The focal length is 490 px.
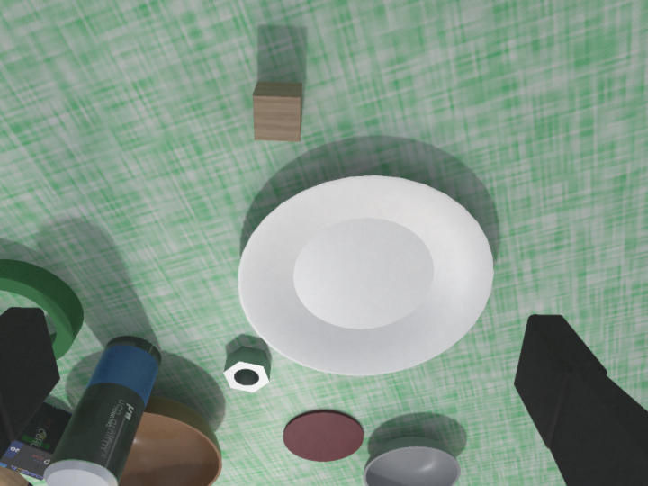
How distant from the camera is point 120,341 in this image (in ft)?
1.483

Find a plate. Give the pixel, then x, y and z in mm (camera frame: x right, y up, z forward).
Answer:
(365, 275), at (36, -28, 421)

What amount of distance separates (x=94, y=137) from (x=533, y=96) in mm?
310

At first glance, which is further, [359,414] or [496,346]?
[359,414]

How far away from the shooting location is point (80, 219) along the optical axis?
15.45 inches

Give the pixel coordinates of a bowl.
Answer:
[172, 447]

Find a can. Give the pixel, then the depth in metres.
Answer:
(106, 416), 0.388 metres

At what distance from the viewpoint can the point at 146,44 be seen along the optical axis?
0.319 meters

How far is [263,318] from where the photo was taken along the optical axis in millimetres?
430

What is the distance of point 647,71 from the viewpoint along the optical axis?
13.04 inches

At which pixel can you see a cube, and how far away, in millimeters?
(277,111), 313 millimeters

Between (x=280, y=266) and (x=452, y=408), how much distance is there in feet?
0.860

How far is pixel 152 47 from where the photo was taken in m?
0.320

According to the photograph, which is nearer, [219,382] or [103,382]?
[103,382]

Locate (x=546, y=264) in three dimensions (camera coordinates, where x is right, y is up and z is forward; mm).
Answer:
(190, -18, 421)

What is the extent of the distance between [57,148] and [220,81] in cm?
13.3

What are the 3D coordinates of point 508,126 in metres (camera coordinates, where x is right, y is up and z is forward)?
(0.131, 0.083, 0.352)

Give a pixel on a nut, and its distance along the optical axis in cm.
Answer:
(247, 376), 48.4 cm

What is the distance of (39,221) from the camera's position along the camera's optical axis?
15.49 inches

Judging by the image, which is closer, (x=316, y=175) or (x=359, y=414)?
(x=316, y=175)

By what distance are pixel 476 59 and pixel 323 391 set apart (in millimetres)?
346

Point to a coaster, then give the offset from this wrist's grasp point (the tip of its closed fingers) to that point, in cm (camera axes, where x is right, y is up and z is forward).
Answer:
(323, 436), offset (0.7, -19.1, 44.0)

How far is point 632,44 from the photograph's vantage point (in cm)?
32.1
